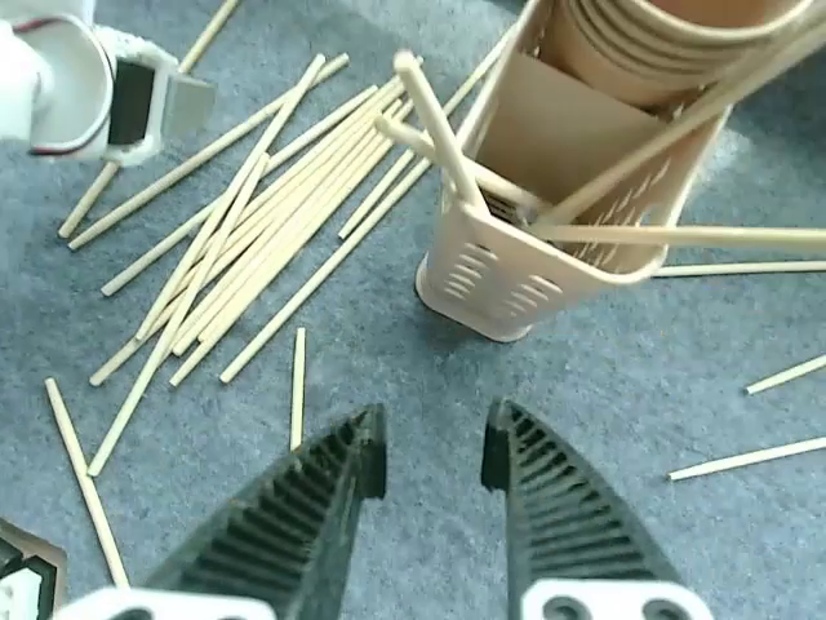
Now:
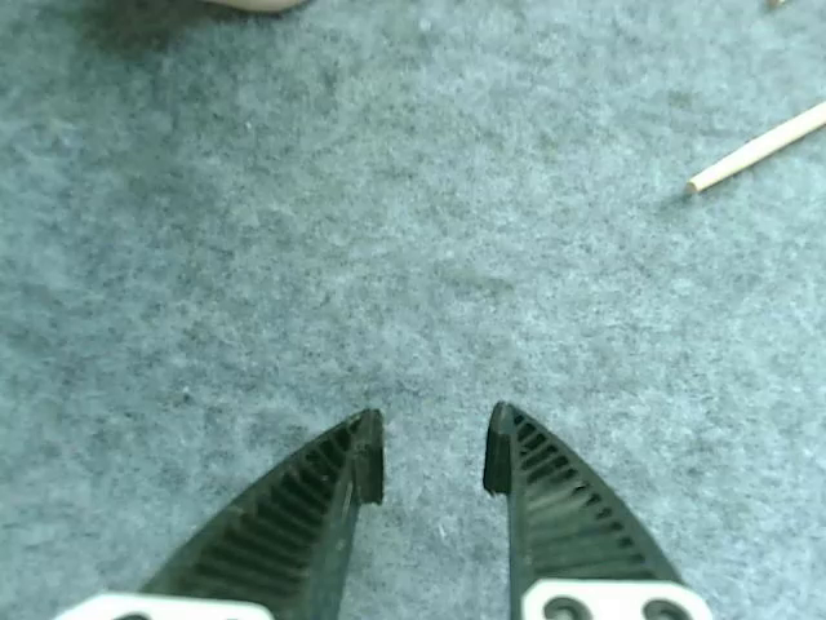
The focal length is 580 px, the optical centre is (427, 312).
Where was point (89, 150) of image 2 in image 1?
[408, 384]
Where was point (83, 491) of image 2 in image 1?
[370, 530]
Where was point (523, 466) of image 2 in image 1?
on the gripper
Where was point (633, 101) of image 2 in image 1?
[655, 424]
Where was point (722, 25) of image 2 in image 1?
[714, 397]
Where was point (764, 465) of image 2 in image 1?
out of view
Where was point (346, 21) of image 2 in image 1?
[531, 351]
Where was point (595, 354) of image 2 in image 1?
hidden
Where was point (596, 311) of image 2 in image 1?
hidden
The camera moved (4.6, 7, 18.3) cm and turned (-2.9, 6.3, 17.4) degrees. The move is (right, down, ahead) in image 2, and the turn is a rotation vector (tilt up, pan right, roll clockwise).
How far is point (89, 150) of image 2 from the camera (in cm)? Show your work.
Match in image 1: (408, 384)
Lens distortion: small
Corrected for the turn = (408, 384) rotated by (2.9, -6.3, -17.4) degrees = (363, 367)
Parallax in x = 363 − 89 = 274 px
Pixels from centre = 363 − 427 = -64 px
Depth = (focal length × move right − pixels from centre × move ahead) / parallax = (580 × 4.6 − (-64) × 18.3) / 274 = (2668 − (-1171.2)) / 274 = 3839.2 / 274 = 14.0 cm
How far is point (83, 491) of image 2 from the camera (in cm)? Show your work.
Match in image 1: (370, 530)
Lens distortion: small
Corrected for the turn = (370, 530) rotated by (2.9, -6.3, -17.4) degrees = (371, 516)
Parallax in x = 371 − 83 = 288 px
Pixels from centre = 371 − 427 = -56 px
Depth = (focal length × move right − pixels from centre × move ahead) / parallax = (580 × 4.6 − (-56) × 18.3) / 288 = (2668 − (-1024.8)) / 288 = 3692.8 / 288 = 12.8 cm
